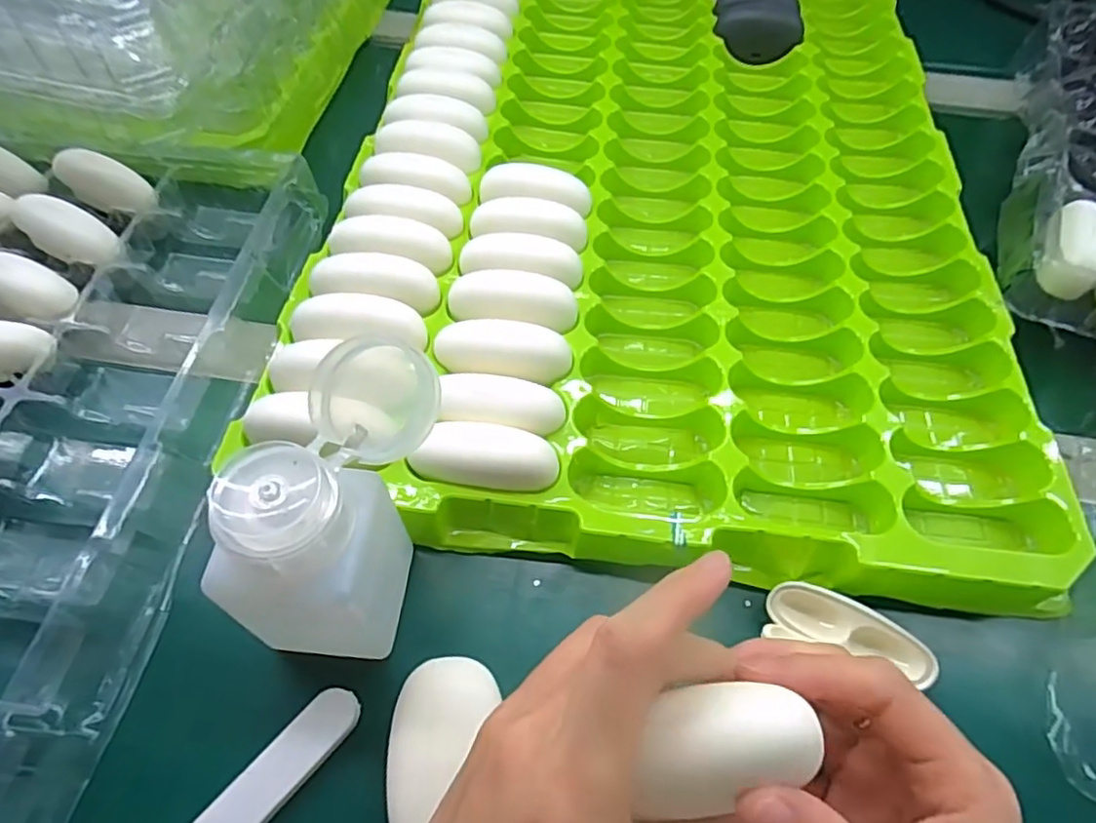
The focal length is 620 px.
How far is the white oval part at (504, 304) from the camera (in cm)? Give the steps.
Opposite edges: (449, 291), (578, 307)
Real span ≈ 7.0 cm
Apparent span = √((578 − 449)² + (307 − 291)²) = 130 px
Depth = focal length × real span / apparent span = 620 × 7.0 / 130 = 33.4 cm
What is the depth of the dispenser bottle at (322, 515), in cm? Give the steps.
Opposite edges: (355, 337), (298, 652)
Real span ≈ 12.1 cm
Apparent span = √((355 − 298)² + (652 − 337)²) = 320 px
Depth = focal length × real span / apparent span = 620 × 12.1 / 320 = 23.4 cm
